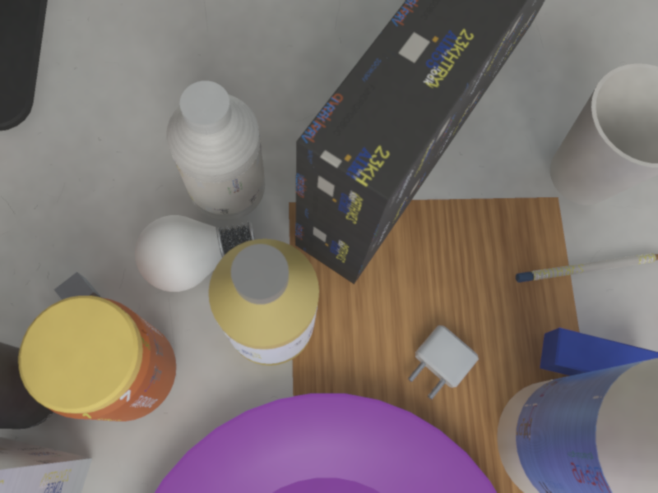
How far apart, point to point, are the bottle at pixel (217, 151) and the jar at pixel (96, 361)?
147 millimetres
The pen at pixel (586, 267) and the plug at pixel (444, 358): distance?
140 millimetres
Between the bottle at pixel (217, 151) and the pen at pixel (586, 267), which is at greater depth?
the pen
Which is farther out, the surface at (187, 445) or the surface at (555, 481)?
the surface at (187, 445)
depth from camera for the plug at pixel (444, 358)
452 millimetres
